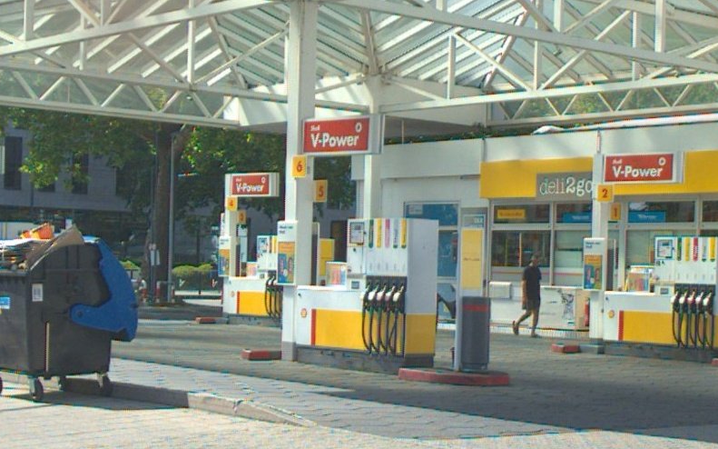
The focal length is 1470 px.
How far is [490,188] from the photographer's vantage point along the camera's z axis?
3435 centimetres

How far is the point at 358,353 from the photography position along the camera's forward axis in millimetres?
19796

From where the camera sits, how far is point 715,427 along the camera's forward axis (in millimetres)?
13182

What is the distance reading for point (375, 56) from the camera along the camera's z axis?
3536cm

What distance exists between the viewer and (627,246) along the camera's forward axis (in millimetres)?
31769

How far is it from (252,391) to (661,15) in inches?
545

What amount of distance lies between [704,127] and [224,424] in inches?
780

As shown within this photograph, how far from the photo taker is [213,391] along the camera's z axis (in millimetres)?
15526

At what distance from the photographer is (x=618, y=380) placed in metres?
19.3

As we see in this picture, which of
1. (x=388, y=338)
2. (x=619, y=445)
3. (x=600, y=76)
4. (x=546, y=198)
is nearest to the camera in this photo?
(x=619, y=445)

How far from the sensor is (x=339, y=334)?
790 inches

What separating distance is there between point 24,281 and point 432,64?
926 inches

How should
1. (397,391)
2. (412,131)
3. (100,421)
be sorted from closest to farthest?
(100,421)
(397,391)
(412,131)

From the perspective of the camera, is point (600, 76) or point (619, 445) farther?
point (600, 76)

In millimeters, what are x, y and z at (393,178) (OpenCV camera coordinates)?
(885, -1099, 37346)

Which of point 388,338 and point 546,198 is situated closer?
point 388,338

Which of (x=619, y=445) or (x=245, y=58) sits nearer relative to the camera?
(x=619, y=445)

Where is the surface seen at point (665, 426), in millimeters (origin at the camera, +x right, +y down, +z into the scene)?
(2775, 1741, 13184)

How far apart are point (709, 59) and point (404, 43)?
705 centimetres

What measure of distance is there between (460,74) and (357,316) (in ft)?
60.9

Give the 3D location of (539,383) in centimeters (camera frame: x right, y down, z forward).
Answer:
(228, 190, 1839)

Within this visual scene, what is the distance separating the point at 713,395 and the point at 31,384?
819cm

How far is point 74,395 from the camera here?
14.5 meters
